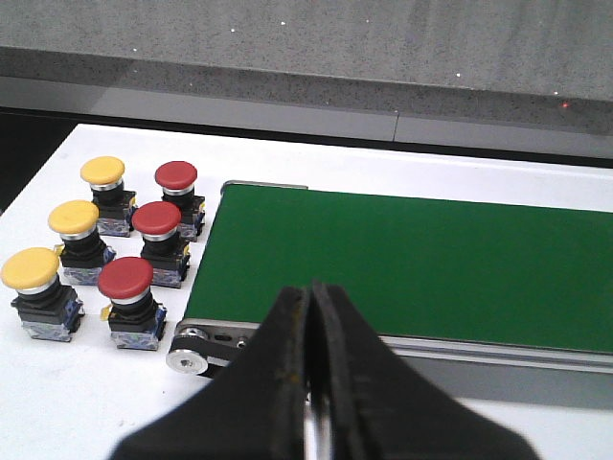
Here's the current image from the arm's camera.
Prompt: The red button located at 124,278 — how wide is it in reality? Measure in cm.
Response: 3.7cm

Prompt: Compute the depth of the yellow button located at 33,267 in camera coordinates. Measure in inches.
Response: 13.4in

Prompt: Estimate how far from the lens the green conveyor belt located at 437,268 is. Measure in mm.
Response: 365mm

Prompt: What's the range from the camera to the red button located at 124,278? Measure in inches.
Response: 13.3in

